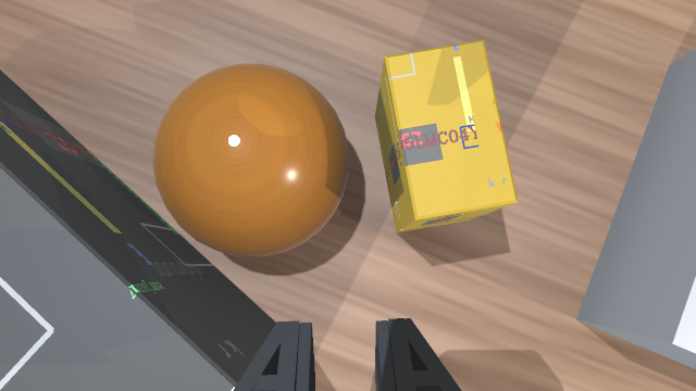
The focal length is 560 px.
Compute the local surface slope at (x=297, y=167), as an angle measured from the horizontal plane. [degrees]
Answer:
37°.
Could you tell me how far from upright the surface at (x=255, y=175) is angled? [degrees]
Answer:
67°.
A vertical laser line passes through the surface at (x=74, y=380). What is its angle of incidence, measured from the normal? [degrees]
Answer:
0°.
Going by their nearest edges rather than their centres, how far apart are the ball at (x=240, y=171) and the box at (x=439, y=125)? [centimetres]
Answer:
1.4 cm.
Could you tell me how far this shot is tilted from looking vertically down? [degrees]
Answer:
7°.
